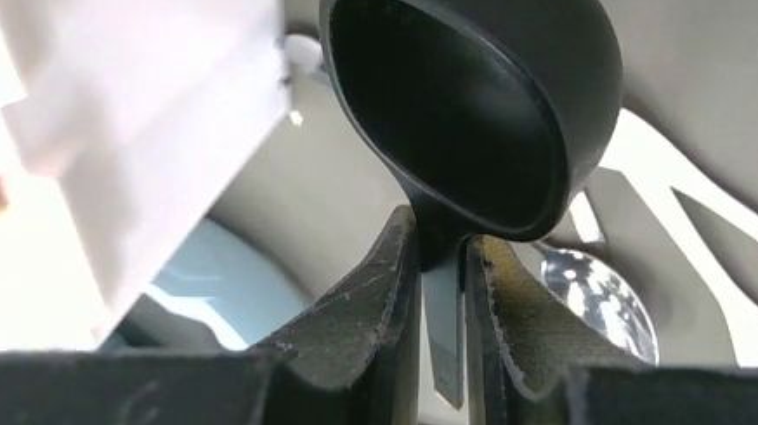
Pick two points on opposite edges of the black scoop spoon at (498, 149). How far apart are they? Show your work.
Physical span ≈ 4.0 cm
Opposite edges: (401, 182), (618, 109)
Span in the image = sqrt((618 - 401)^2 + (182 - 109)^2) = 229 px
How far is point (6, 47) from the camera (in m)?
0.119
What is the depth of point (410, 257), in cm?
11.4
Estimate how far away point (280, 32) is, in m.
0.223
